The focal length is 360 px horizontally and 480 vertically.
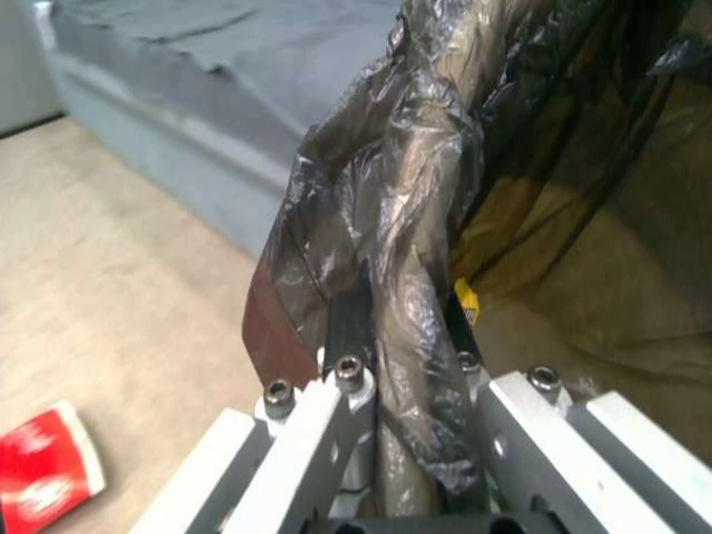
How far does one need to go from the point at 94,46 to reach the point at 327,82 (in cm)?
67.5

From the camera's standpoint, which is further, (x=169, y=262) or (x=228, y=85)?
(x=169, y=262)

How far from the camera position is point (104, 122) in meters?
1.031

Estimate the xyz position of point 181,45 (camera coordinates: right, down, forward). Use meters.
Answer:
(-0.280, -0.283, 0.597)

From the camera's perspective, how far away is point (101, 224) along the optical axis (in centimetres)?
85.6

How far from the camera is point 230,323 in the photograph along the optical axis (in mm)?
643

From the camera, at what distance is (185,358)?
0.594 metres

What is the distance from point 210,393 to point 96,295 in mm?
331

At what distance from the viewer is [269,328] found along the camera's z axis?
0.176m

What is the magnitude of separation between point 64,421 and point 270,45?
0.498 metres

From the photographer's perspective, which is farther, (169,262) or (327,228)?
(169,262)

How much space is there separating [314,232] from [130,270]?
0.729 metres

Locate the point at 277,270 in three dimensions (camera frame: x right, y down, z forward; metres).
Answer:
(-0.034, -0.001, 0.166)

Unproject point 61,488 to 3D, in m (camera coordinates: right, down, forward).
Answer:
(-0.339, 0.188, 0.427)

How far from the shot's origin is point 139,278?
28.62 inches

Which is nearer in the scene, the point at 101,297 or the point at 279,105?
the point at 279,105

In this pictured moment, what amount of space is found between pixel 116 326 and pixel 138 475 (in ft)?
0.834

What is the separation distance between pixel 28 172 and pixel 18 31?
45.5 centimetres

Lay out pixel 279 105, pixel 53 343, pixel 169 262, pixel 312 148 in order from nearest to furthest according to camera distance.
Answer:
pixel 312 148, pixel 279 105, pixel 53 343, pixel 169 262

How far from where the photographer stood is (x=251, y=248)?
771 mm

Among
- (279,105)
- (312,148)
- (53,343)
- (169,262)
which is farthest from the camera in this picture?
(169,262)

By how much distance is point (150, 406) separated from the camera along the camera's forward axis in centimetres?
53.7

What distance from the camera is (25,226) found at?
0.866 metres
